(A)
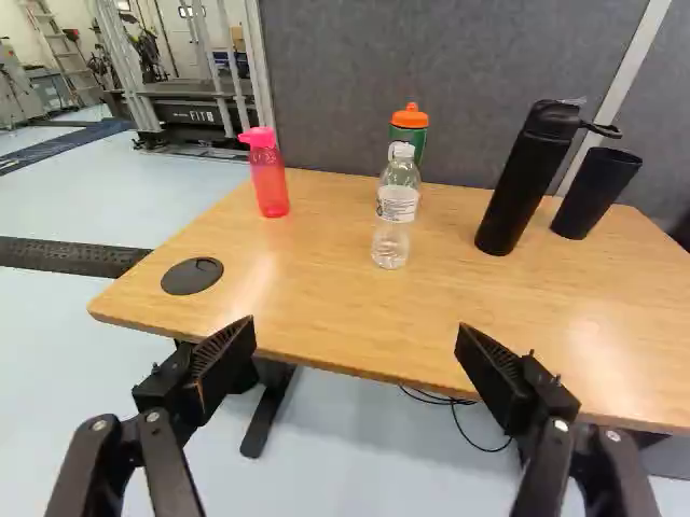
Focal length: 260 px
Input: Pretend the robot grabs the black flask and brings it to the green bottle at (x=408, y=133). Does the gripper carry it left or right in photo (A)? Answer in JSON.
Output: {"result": "left"}
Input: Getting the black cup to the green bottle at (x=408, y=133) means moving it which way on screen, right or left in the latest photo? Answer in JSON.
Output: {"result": "left"}
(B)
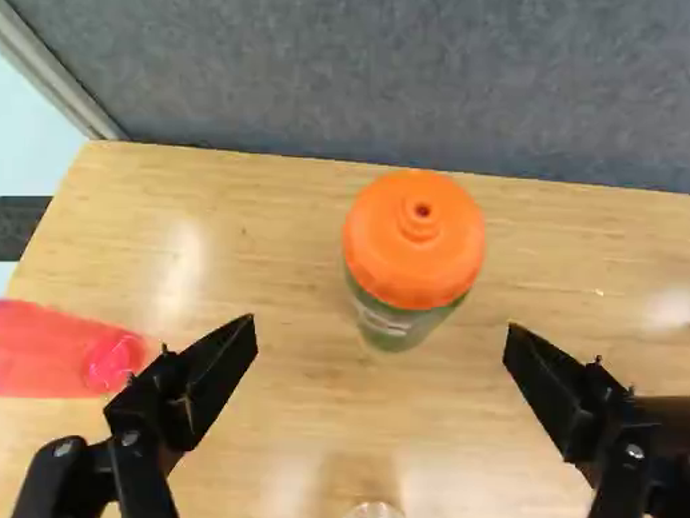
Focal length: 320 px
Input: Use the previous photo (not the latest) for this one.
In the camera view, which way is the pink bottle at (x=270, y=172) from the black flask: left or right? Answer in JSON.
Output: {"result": "left"}
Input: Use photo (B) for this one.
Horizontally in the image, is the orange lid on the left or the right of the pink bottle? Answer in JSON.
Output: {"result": "right"}
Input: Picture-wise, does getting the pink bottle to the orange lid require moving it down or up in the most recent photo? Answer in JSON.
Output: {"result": "up"}
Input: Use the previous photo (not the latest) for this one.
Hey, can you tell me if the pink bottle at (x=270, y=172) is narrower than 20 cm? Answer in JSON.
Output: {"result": true}
